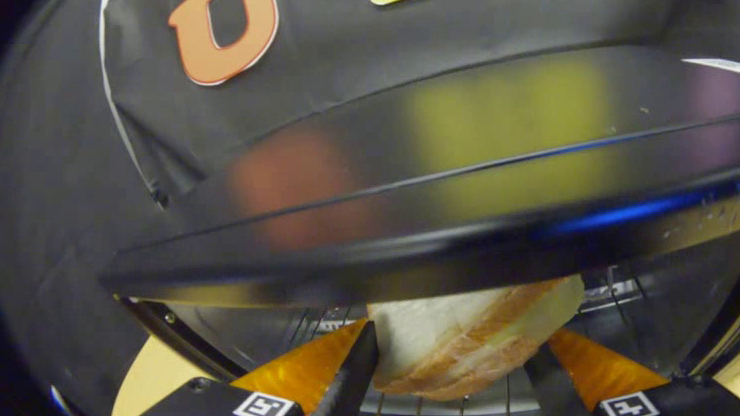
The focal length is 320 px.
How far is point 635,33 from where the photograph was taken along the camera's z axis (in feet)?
1.030

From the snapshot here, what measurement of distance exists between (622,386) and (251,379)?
123 millimetres

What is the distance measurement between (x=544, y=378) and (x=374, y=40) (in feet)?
1.804

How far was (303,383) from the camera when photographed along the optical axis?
95mm

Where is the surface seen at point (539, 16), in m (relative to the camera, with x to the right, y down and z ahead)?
(0.243, -0.355, 0.369)

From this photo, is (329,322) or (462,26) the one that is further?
(462,26)

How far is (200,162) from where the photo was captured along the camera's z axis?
2.111ft

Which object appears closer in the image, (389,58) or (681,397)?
(681,397)

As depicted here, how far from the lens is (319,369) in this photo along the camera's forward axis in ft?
0.346

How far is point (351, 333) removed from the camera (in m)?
0.135

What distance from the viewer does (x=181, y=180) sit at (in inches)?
26.56

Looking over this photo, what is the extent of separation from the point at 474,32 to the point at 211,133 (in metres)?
0.554

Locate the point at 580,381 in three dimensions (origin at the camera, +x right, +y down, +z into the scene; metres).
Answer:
(0.063, 0.067, 0.073)

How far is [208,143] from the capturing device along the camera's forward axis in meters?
0.622

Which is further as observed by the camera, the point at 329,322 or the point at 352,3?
the point at 352,3

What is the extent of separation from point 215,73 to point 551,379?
28.70 inches

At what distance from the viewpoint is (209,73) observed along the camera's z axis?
0.561 metres

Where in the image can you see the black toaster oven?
(506, 166)
